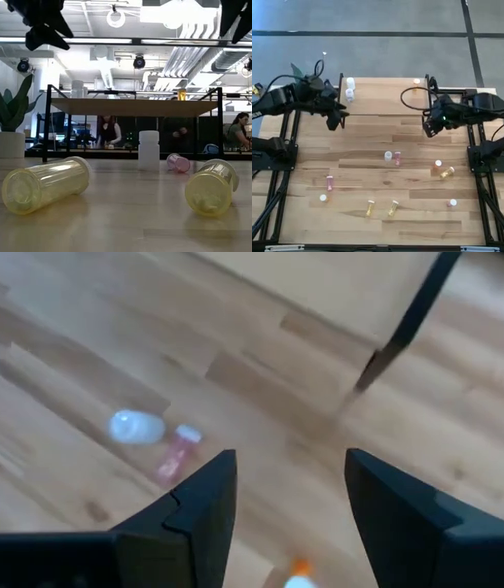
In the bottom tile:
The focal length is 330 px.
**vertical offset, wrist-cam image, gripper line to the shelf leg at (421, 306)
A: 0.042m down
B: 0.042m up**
B

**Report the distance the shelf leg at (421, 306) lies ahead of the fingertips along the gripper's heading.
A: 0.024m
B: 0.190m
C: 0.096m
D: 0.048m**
C

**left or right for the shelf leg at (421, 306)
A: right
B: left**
A

